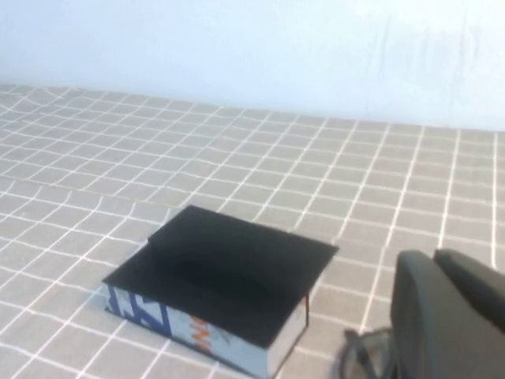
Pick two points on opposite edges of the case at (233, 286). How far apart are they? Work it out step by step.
Real size ≈ 17.0 cm
Endpoints: (140, 248), (308, 317)
Size in pixels = √((308 - 140)² + (317 - 248)²) = 182 px
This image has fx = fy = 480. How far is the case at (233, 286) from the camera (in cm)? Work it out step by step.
Depth = focal length × real size / size in pixels = 480 × 17.0 / 182 = 44.8 cm
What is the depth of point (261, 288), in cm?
39.1
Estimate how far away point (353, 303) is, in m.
0.43
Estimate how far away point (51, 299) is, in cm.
46.1
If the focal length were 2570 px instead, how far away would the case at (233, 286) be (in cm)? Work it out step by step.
Depth = focal length × real size / size in pixels = 2570 × 17.0 / 182 = 240.1 cm
